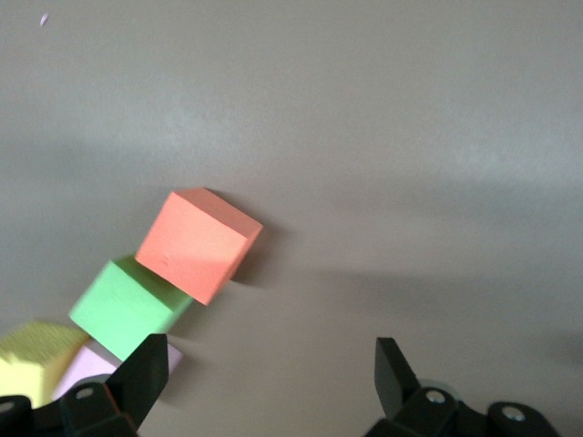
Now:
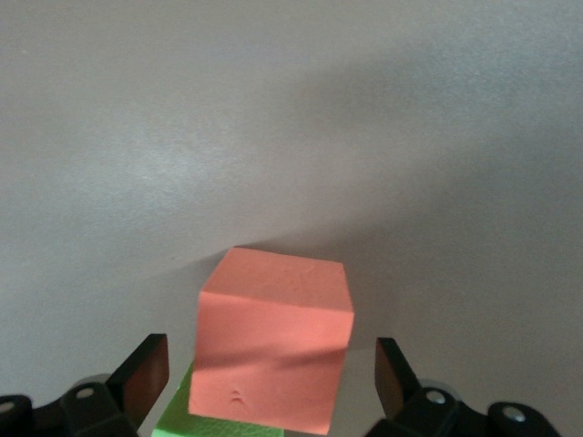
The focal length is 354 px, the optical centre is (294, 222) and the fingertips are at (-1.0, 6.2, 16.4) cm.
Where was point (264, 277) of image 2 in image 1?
[211, 205]
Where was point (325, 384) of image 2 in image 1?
[215, 274]
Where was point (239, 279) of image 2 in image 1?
[195, 199]
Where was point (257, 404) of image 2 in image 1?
[174, 270]
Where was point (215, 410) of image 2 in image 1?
[150, 263]
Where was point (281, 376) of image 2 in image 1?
[193, 258]
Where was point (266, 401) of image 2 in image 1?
[180, 270]
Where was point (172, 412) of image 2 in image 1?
[124, 260]
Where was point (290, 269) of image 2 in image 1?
[229, 210]
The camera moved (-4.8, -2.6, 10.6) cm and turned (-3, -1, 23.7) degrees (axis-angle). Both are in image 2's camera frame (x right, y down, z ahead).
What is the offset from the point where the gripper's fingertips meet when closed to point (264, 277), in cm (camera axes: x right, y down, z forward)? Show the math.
Same point in image 1: (211, 205)
Lens distortion: small
Corrected for the turn = (211, 205) rotated by (3, 1, -23.7) degrees = (214, 221)
Disparity in y = 221 - 277 = -56 px
Pixels from centre = 221 - 222 = -1 px
Depth = (focal length * move down - pixels from centre * move ahead) / disparity = (354 * (-2.6) - (-1) * 10.6) / (-56) = (-920.4 - (-10.6)) / (-56) = -909.8 / (-56) = 16.2 cm
Right of the camera = (x - centre x) * depth / focal length = (264 - 294) * 16.2 / 354 = -1.4 cm
Down from the camera = (y - centre y) * depth / focal length = (277 - 222) * 16.2 / 354 = 2.5 cm
Offset = (right, down, depth) - fingertips = (-1.4, 2.5, 16.2) - (-1.0, 6.2, 16.4) = (-0.4, -3.7, -0.2) cm
Between the fingers? no
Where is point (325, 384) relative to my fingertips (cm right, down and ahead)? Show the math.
Same point in image 1: (215, 274)
Lens distortion: small
Corrected for the turn = (215, 274) rotated by (3, 1, -23.7) degrees = (245, 281)
Disparity in y = 281 - 384 = -103 px
Pixels from centre = 281 - 222 = 59 px
Depth = (focal length * move down - pixels from centre * move ahead) / disparity = (354 * (-2.6) - 59 * 10.6) / (-103) = (-920.4 - 625.4) / (-103) = -1545.8 / (-103) = 15.0 cm
Right of the camera = (x - centre x) * depth / focal length = (325 - 294) * 15.0 / 354 = 1.3 cm
Down from the camera = (y - centre y) * depth / focal length = (384 - 222) * 15.0 / 354 = 6.9 cm
Offset = (right, down, depth) - fingertips = (1.3, 6.9, 15.0) - (-1.0, 6.2, 16.4) = (2.3, 0.7, -1.4) cm
Between the fingers? maybe
